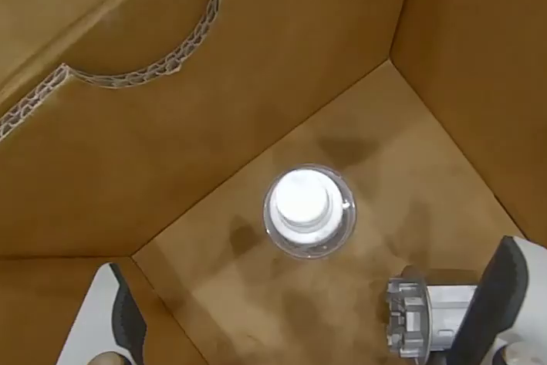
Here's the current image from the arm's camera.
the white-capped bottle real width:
6.2cm
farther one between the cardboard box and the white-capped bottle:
The white-capped bottle
